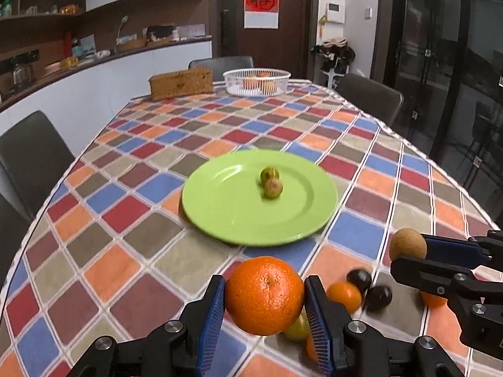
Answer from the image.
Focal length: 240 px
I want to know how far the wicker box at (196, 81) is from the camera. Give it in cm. 80.9
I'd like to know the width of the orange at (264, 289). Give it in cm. 3.6
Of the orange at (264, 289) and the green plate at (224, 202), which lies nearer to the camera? orange
